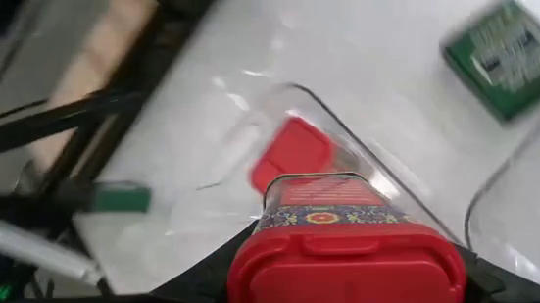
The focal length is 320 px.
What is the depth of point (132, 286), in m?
0.419
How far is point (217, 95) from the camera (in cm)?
38.5
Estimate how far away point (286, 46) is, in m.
0.351
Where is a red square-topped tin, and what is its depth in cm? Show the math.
Position in the image: (347, 276)
Endpoints: (233, 263), (462, 263)
Span in pixels = 462 - 233 = 229 px
Real span ≈ 4.4 cm
Distance from the camera = focal length * real span / span in pixels = 320 * 4.4 / 229 = 6.1 cm
